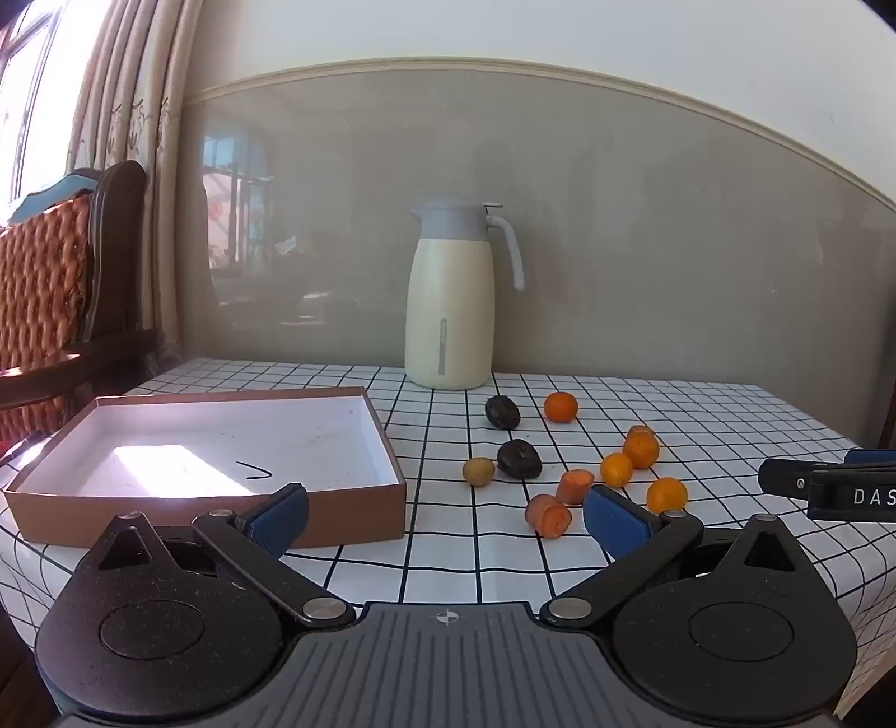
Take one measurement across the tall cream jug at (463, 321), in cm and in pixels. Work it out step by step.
True size: about 26.3 cm
Opposite edges: (460, 388), (470, 203)
Size in the image = sqrt((470 - 460)^2 + (388 - 203)^2) = 185 px
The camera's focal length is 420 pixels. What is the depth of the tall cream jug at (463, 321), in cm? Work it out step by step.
Depth = focal length * true size / size in the image = 420 * 26.3 / 185 = 59.7 cm
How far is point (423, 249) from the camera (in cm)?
56.9
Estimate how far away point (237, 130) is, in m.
0.61
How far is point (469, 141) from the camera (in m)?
0.62
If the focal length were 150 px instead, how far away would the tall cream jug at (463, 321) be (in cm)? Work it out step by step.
Depth = focal length * true size / size in the image = 150 * 26.3 / 185 = 21.3 cm
